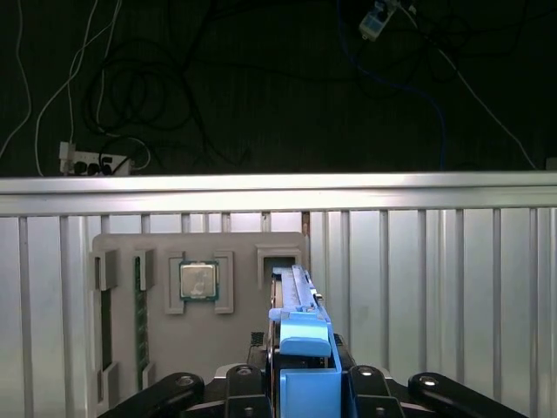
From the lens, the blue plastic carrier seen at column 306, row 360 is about 5.0 inches away.
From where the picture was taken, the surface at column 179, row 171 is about 45.8 inches away.
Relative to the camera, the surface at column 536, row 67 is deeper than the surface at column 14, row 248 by 34.4 inches.
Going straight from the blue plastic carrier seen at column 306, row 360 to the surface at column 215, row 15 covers 50.3 inches.
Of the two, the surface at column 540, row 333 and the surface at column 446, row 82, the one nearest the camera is the surface at column 540, row 333.
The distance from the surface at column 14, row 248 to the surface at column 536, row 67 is 61.6 inches.
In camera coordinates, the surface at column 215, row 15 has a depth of 45.4 inches.
